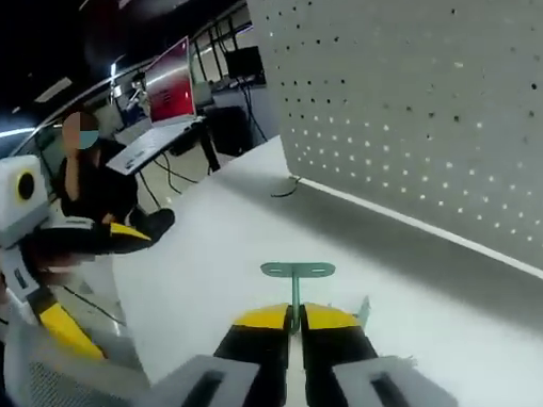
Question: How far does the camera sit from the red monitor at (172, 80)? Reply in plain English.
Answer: The red monitor at (172, 80) is at a depth of 56.2 cm.

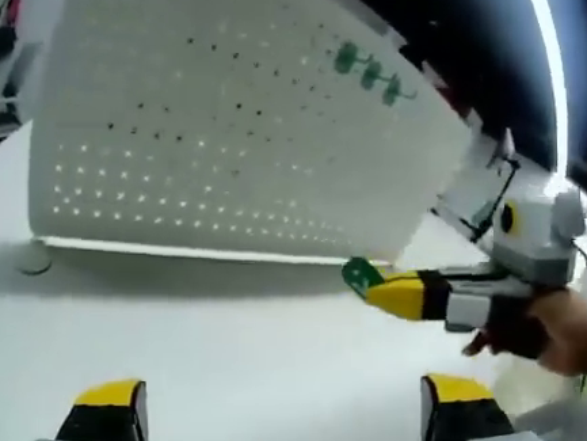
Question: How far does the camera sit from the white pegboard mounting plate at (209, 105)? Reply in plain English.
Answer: The white pegboard mounting plate at (209, 105) is at a depth of 28.1 cm.

